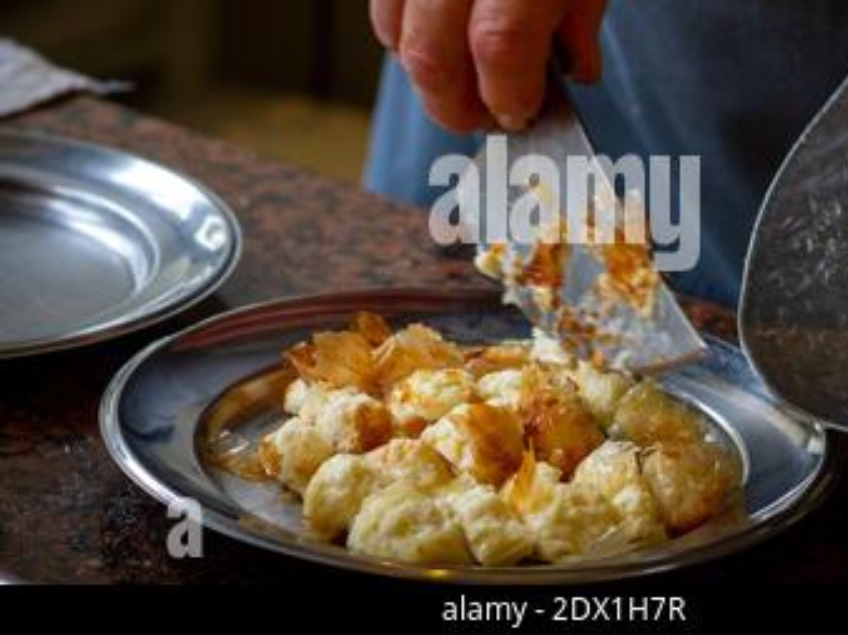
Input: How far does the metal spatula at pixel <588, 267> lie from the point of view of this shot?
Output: 106.8 cm.
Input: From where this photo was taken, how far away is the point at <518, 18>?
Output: 105.7 cm.
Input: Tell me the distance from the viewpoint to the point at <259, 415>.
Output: 105.9 cm.
